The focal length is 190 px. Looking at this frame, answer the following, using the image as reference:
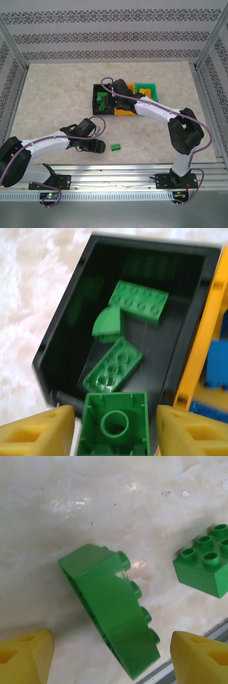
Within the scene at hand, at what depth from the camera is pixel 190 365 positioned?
128 mm

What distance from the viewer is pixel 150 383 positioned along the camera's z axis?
0.20m

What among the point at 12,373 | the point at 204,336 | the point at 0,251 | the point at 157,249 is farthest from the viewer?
the point at 0,251

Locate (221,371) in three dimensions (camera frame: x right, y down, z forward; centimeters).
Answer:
(9.3, 2.5, 16.1)

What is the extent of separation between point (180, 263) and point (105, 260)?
7.8cm

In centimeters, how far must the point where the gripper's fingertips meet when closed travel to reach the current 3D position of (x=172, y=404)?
5.0

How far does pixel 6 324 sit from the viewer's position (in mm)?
289

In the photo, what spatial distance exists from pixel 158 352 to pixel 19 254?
294 millimetres

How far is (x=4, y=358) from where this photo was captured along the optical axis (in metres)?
0.27

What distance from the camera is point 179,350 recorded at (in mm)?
133

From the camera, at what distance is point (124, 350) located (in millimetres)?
203

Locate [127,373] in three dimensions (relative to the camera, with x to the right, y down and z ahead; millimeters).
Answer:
(14, 33, 196)

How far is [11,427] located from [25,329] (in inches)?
9.19

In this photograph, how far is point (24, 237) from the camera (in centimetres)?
33.2

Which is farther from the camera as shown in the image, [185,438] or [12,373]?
[12,373]

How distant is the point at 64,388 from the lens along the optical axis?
8.02 inches

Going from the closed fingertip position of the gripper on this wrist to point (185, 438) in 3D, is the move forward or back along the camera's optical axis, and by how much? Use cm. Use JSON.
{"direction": "back", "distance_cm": 3.2}

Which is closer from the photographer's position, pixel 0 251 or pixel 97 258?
pixel 97 258

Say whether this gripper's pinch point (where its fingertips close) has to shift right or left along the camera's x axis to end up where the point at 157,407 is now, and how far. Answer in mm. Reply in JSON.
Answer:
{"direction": "right", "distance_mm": 21}

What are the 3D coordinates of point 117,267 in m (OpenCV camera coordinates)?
(0.004, -0.083, 0.209)

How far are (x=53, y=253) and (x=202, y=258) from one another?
0.24m

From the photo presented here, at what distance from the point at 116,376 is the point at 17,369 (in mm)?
153

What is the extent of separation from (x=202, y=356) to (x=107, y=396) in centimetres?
7.1

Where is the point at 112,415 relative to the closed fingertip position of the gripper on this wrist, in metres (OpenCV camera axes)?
(-0.002, 0.004, 0.009)

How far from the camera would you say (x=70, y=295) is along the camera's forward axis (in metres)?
0.17

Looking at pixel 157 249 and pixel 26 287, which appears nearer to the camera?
pixel 157 249

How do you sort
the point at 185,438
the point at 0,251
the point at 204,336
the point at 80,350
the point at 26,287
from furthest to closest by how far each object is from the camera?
1. the point at 0,251
2. the point at 26,287
3. the point at 80,350
4. the point at 204,336
5. the point at 185,438
